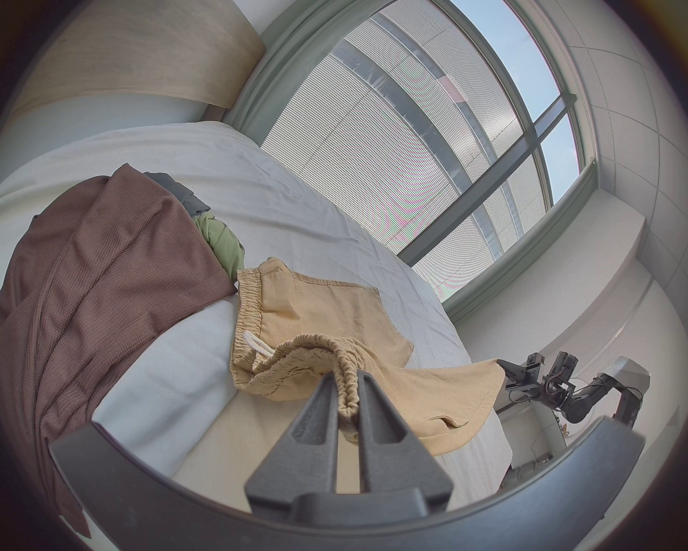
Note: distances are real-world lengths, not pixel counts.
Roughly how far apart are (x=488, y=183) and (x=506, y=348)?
1486 mm

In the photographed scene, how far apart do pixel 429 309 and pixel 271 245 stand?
93.4cm

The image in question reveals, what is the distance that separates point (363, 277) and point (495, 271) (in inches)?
63.84

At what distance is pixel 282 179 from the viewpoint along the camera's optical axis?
73.3 cm

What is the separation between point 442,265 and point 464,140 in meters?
1.030

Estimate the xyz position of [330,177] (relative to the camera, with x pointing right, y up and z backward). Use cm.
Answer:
(-8.6, 63.1, -110.2)

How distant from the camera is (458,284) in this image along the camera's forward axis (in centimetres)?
168.5

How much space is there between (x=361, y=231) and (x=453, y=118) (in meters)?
1.040

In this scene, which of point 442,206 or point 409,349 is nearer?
point 409,349

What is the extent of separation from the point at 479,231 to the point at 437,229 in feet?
1.375

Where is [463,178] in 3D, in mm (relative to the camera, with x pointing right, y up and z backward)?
(919, 753, -1179)

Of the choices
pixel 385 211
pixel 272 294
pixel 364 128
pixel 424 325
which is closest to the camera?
pixel 272 294

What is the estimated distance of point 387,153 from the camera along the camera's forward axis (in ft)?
3.398

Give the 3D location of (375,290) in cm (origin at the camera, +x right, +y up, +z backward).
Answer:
(10.2, -4.3, -58.8)

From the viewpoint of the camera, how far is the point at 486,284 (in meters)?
1.558

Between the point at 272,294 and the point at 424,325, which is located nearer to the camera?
the point at 272,294

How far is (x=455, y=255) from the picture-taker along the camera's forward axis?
149.2cm

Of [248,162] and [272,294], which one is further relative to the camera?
[248,162]

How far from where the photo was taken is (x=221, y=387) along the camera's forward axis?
0.154 meters

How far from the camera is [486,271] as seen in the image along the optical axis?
4.999 ft

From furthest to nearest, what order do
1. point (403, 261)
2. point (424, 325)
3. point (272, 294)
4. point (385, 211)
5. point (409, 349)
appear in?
point (403, 261) > point (385, 211) > point (424, 325) > point (409, 349) > point (272, 294)

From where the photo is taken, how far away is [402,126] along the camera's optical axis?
0.934m

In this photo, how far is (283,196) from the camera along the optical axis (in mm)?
600
